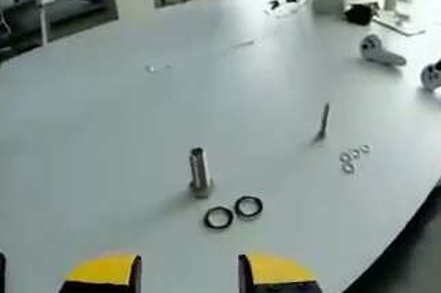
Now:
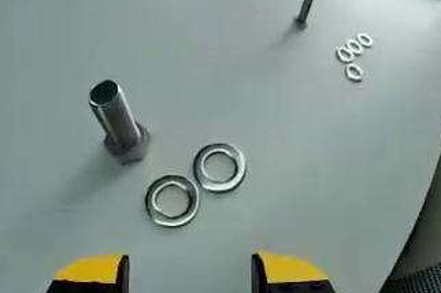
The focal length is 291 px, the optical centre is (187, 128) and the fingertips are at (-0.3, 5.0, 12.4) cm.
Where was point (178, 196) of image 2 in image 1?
[224, 217]
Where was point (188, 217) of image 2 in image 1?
[226, 228]
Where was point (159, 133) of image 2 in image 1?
[220, 186]
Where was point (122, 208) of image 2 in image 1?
[190, 220]
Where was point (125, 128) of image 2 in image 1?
[203, 175]
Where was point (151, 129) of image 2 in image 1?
[215, 182]
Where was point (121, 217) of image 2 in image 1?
[188, 224]
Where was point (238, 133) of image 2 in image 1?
[265, 191]
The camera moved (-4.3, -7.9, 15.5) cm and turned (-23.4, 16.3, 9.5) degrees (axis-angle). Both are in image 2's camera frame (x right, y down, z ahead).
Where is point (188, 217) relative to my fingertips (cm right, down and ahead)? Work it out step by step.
Same point in image 1: (226, 228)
Lens distortion: small
Corrected for the turn = (226, 228) rotated by (23.4, -16.3, -9.5) degrees = (148, 105)
Disparity in y = 105 - 217 = -112 px
Pixels from centre = 105 - 128 = -23 px
Depth = (focal length · move down - pixels from centre · move ahead) / disparity = (291 · (-7.9) - (-23) · 15.5) / (-112) = (-2298.9 - (-356.5)) / (-112) = -1942.4 / (-112) = 17.3 cm
Right of the camera ≈ 0.0 cm
Down from the camera ≈ 5.5 cm
Offset = (right, down, depth) - fingertips = (0.0, 5.5, 17.3) - (-0.3, 5.0, 12.4) = (0.3, 0.5, 4.9) cm
Between the fingers? no
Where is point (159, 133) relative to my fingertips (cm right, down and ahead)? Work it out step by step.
Same point in image 1: (220, 186)
Lens distortion: small
Corrected for the turn = (220, 186) rotated by (23.4, -16.3, -9.5) degrees = (135, 66)
Disparity in y = 66 - 133 = -67 px
Pixels from centre = 66 - 128 = -62 px
Depth = (focal length · move down - pixels from centre · move ahead) / disparity = (291 · (-7.9) - (-62) · 15.5) / (-67) = (-2298.9 - (-961)) / (-67) = -1337.9 / (-67) = 20.0 cm
Right of the camera = (x - centre x) · depth / focal length = (159 - 187) · 20.0 / 291 = -1.9 cm
Down from the camera = (y - centre y) · depth / focal length = (133 - 128) · 20.0 / 291 = 0.3 cm
Offset = (right, down, depth) - fingertips = (-1.9, 0.3, 20.0) - (-0.3, 5.0, 12.4) = (-1.6, -4.7, 7.6) cm
Between the fingers? no
